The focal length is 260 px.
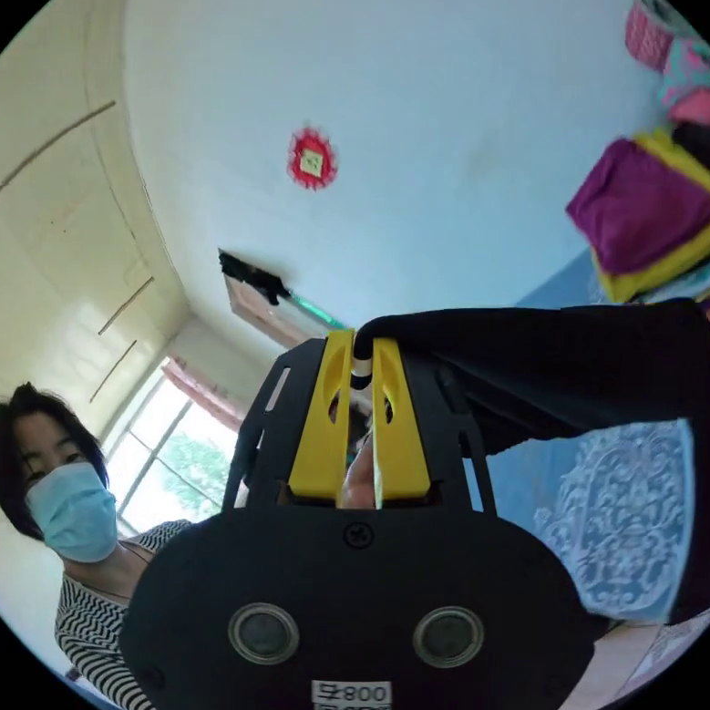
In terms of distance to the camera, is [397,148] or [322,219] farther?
[322,219]

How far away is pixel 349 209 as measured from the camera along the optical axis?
43.33 inches

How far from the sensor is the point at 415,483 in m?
0.063

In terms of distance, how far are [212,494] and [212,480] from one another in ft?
0.674

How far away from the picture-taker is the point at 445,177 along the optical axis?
30.69 inches

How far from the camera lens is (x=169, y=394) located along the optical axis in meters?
3.556

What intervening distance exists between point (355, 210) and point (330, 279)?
571mm

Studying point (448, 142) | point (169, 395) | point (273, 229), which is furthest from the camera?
point (169, 395)

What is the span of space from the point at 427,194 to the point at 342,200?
16.33 inches

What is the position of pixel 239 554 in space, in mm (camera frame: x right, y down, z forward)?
(-25, 43, 43)

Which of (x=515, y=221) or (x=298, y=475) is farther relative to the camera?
(x=515, y=221)

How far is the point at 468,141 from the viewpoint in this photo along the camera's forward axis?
0.628m

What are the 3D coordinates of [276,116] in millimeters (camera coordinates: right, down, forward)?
(-359, -1046, 803)

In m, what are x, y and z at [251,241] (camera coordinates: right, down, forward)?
(-0.754, -0.800, 1.654)

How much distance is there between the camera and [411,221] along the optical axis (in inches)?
39.86

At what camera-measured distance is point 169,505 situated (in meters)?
2.812

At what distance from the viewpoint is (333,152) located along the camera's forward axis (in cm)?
88.1

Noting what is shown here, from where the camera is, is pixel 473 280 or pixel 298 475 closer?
pixel 298 475

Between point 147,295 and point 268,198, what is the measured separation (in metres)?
3.068

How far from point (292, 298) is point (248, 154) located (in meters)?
1.127

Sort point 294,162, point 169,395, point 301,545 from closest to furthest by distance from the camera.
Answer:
point 301,545, point 294,162, point 169,395

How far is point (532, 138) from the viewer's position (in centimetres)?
50.6

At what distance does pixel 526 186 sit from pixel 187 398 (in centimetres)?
466.4
